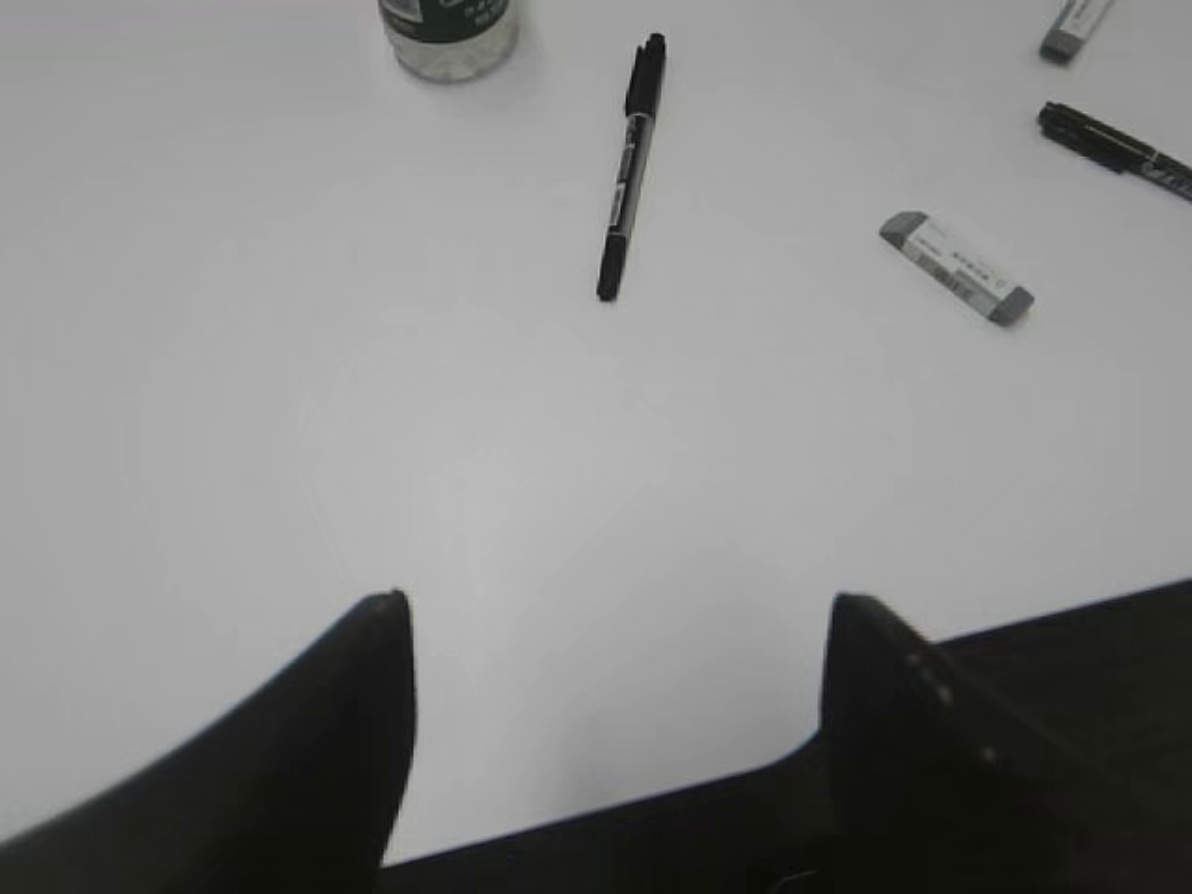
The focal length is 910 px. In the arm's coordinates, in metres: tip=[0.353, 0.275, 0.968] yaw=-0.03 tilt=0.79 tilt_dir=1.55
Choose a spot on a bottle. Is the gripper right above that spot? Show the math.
Bottle: at (449, 41)
Where the gripper would land: (609, 772)
Offset right in the picture ≈ -0.072 m
Offset up in the picture ≈ 0.293 m
Picture right, in the arm's axes = (cos(yaw), sin(yaw)) = (cos(-0.03), sin(-0.03)) = (1.000, -0.030)
Picture up, in the arm's axes = (-sin(yaw), cos(yaw)) = (0.030, 1.000)
Move = offset right · picture right + offset up · picture up = -0.072 · (1.000, -0.030) + 0.293 · (0.030, 1.000) = (-0.063, 0.295) m
Target = tip + move = (0.353, 0.275) + (-0.063, 0.295) = (0.290, 0.570) m
Distance to move = √((-0.063)² + 0.295²) = 0.302 m
Lined up (within 0.02 m)? 0.302 ≥ 0.02, so no
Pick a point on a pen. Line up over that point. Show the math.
Pen: at (643, 92)
Where the gripper would land: (609, 772)
Offset right in the picture ≈ 0.013 m
Offset up in the picture ≈ 0.281 m
Picture right, in the arm's axes = (cos(yaw), sin(yaw)) = (cos(-0.03), sin(-0.03)) = (1.000, -0.030)
Picture up, in the arm's axes = (-sin(yaw), cos(yaw)) = (0.030, 1.000)
Move = offset right · picture right + offset up · picture up = 0.013 · (1.000, -0.030) + 0.281 · (0.030, 1.000) = (0.021, 0.281) m
Target = tip + move = (0.353, 0.275) + (0.021, 0.281) = (0.374, 0.556) m
Distance to move = √(0.021² + 0.281²) = 0.282 m
Lined up before moving (within 0.02 m)? 0.282 ≥ 0.02, so no
